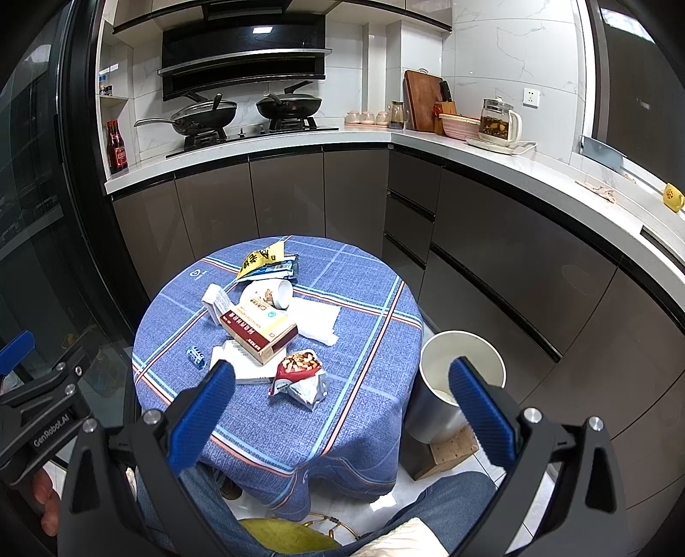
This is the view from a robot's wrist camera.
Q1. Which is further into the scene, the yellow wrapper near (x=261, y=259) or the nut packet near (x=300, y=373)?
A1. The yellow wrapper is farther.

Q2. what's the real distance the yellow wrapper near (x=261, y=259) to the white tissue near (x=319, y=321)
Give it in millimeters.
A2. The distance is about 172 millimeters.

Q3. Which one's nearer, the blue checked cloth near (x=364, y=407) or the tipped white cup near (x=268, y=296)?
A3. The blue checked cloth, it seems.

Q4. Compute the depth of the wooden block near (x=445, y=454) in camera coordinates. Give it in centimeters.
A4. It's roughly 53.5 centimeters from the lens.

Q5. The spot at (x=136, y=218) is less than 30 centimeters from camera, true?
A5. Nope

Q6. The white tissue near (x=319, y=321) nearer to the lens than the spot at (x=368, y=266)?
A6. Yep

